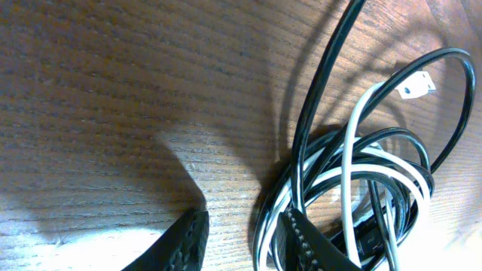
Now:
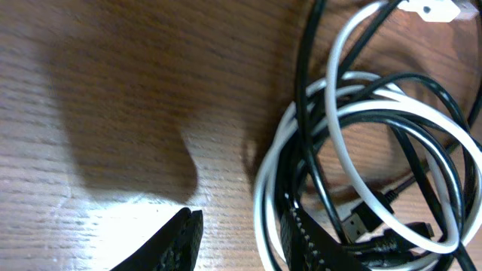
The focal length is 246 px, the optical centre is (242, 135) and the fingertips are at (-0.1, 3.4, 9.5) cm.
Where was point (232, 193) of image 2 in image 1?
[235, 210]
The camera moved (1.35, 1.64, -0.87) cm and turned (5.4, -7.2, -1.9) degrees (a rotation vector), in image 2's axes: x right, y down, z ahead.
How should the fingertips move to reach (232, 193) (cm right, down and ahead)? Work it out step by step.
In image 1: (235, 210)
Lens distortion: small
Corrected for the turn = (235, 210) rotated by (-5.4, 7.2, 1.9) degrees = (263, 237)
Shift in y = 237 - 193 = 44 px
Pixels from centre = 237 - 135 = 102 px
Depth = (focal length * move down - pixels from centre * move ahead) / shift = (246 * 1.64 - 102 * (-0.87)) / 44 = (403.44 - (-88.74)) / 44 = 492.18 / 44 = 11.2 cm
Right of the camera = (x - centre x) * depth / focal length = (232 - 242) * 11.2 / 246 = -0.5 cm
Down from the camera = (y - centre y) * depth / focal length = (193 - 135) * 11.2 / 246 = 2.6 cm
From the fingertips = (right, down, depth) - fingertips = (-0.5, 2.6, 11.2) - (-0.1, 3.4, 9.5) = (-0.4, -0.8, 1.7) cm
Between the fingers? no
